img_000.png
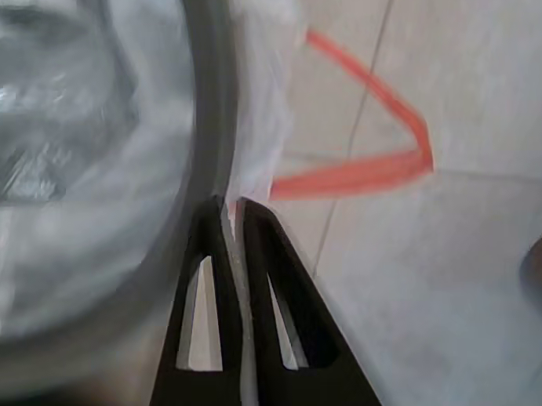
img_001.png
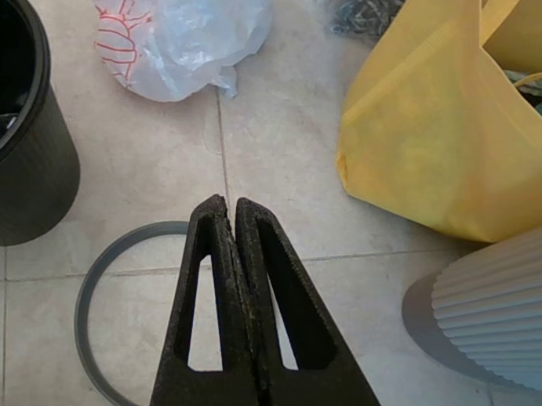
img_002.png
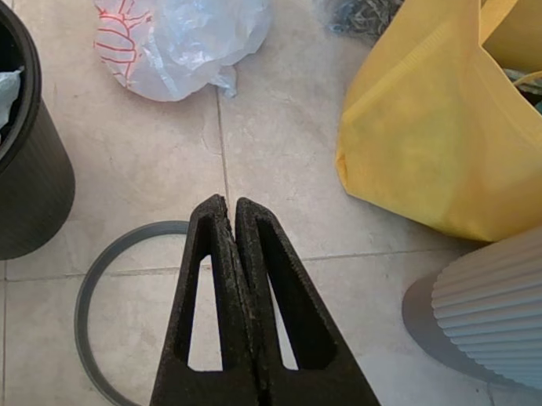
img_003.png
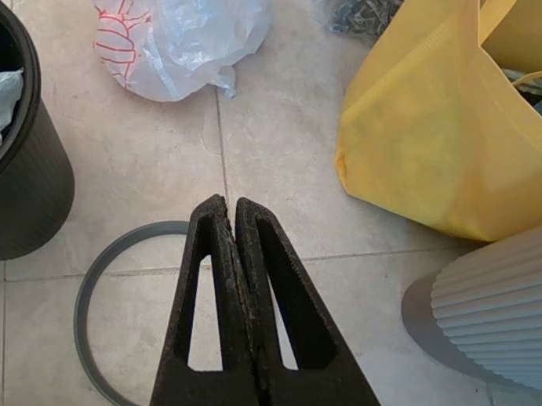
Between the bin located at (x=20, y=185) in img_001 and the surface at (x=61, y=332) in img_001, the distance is 22.8 cm.
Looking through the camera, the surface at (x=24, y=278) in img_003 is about 61.6 cm away.
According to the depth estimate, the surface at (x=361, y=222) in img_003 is 70.4 cm from the camera.
